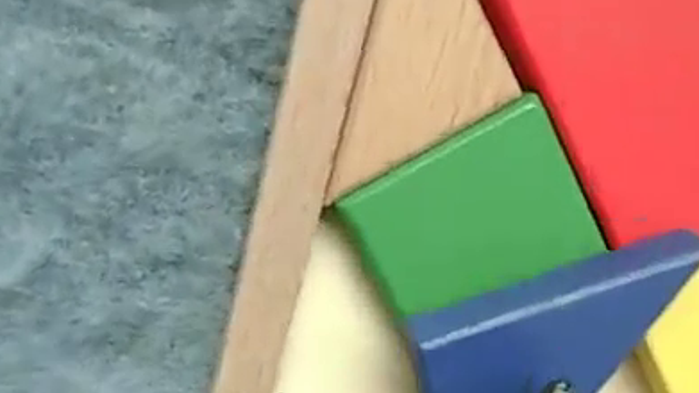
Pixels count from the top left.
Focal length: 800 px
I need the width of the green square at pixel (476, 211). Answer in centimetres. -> Best guess: 2.5 centimetres.
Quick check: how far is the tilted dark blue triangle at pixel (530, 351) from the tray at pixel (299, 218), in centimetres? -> My estimate is 4.2 centimetres.
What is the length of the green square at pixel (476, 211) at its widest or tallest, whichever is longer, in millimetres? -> About 36 millimetres, I think.
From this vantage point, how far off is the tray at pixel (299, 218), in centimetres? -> 12.9 centimetres, roughly.
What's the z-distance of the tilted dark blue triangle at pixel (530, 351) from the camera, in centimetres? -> Roughly 12.8 centimetres from the viewpoint.
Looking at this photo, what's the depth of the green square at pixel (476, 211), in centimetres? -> Close to 12.7 centimetres.
